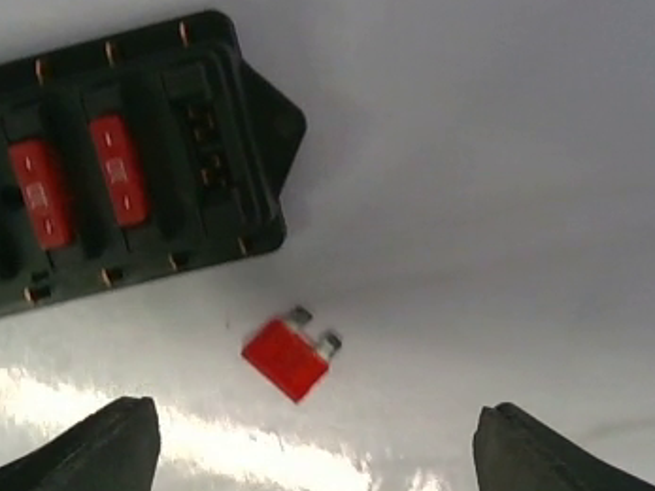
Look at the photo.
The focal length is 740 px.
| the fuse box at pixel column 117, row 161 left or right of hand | left |
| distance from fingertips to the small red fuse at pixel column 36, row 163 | 69 mm |
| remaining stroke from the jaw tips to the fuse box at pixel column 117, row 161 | 25 mm |
